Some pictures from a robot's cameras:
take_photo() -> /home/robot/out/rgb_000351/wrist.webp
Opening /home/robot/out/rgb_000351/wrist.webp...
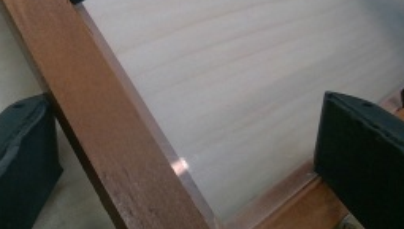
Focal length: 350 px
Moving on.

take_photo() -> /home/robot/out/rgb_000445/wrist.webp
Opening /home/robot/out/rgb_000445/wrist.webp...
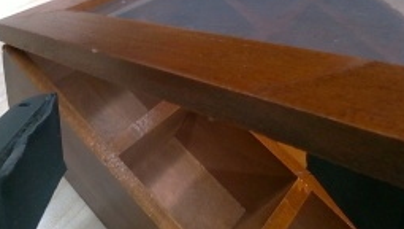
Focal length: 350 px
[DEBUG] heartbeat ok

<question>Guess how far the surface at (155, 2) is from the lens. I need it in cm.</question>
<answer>17.4 centimeters.</answer>
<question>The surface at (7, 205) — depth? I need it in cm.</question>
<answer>6.5 centimeters.</answer>
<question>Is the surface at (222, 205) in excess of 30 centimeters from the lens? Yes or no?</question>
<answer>No.</answer>
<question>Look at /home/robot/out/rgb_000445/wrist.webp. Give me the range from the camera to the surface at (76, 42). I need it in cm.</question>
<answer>10.1 centimeters.</answer>
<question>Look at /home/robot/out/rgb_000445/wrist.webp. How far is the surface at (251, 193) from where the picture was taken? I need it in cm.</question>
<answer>19.2 centimeters.</answer>
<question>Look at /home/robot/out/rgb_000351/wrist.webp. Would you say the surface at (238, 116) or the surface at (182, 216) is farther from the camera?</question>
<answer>The surface at (238, 116).</answer>
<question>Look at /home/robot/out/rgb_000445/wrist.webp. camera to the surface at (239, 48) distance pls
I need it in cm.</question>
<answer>9.0 centimeters.</answer>
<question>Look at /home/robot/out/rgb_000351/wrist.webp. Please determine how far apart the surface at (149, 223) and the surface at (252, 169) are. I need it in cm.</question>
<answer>8.4 centimeters.</answer>
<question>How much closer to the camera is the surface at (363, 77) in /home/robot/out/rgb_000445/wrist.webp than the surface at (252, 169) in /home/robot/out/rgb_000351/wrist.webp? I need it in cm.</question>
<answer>7.7 centimeters.</answer>
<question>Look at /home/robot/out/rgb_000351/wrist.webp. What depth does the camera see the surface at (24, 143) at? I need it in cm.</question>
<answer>6.8 centimeters.</answer>
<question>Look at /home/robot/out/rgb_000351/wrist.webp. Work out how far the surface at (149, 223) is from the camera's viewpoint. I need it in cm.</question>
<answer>7.3 centimeters.</answer>
